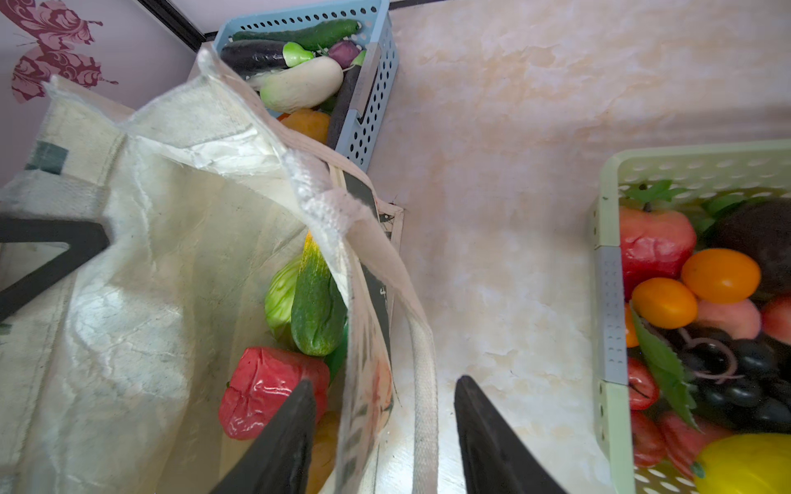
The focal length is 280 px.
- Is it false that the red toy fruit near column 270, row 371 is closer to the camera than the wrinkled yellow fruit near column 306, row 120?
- no
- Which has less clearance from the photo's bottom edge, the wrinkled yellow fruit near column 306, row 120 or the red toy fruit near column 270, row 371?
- the red toy fruit
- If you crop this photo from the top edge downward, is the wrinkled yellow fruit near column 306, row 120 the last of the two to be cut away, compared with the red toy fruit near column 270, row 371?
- no
